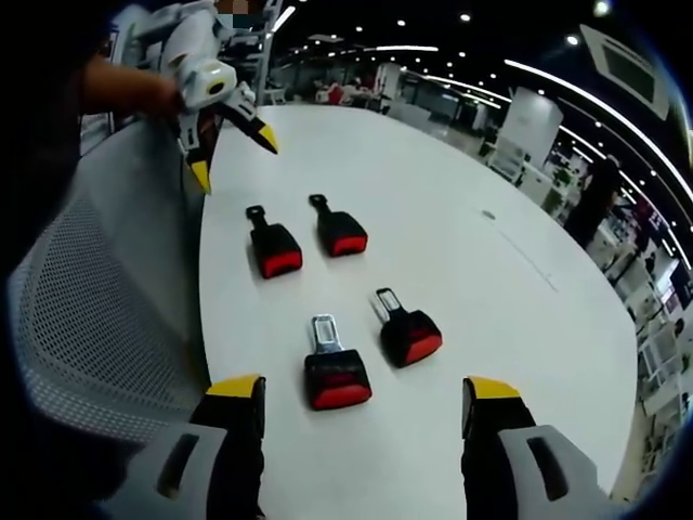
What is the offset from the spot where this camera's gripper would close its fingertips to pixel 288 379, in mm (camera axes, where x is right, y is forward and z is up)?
(-62, 60, -37)

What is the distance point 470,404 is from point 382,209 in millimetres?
378

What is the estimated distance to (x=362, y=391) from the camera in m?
0.17

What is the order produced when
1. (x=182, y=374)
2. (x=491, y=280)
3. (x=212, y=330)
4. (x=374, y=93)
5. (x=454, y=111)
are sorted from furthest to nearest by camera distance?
(x=454, y=111), (x=374, y=93), (x=491, y=280), (x=212, y=330), (x=182, y=374)

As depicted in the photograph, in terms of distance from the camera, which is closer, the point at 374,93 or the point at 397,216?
the point at 397,216

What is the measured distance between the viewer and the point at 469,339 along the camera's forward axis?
0.819 ft

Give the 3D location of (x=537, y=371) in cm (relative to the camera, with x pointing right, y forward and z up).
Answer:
(26.3, 22.6, -14.4)

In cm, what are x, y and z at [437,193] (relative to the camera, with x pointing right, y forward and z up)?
(21.6, 53.7, 19.5)

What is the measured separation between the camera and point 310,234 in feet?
1.07

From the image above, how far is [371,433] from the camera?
0.535 ft

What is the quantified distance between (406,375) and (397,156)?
2.268 feet

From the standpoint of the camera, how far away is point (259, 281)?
0.833 feet

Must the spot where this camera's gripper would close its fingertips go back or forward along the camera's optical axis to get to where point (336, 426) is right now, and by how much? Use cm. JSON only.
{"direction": "forward", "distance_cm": 3.8}

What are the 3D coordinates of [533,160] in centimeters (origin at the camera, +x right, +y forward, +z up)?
(312.5, 275.0, 189.3)

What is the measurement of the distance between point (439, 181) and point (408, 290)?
18.34 inches

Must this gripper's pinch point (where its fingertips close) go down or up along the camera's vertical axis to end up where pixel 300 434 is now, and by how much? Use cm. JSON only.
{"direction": "down", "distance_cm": 7.5}

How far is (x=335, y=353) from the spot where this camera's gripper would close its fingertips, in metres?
0.07

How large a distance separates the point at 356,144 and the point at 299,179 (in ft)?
1.24

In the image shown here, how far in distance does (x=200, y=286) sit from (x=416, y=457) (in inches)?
11.44

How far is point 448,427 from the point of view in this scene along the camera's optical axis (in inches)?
6.81

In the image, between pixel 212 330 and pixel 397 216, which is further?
pixel 397 216

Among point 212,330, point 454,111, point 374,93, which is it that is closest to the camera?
point 212,330

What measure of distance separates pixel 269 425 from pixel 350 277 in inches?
7.50

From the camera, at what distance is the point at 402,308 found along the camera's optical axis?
256 mm

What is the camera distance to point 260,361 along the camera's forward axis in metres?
0.19

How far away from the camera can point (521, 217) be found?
0.61 metres

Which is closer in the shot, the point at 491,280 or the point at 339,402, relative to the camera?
the point at 339,402
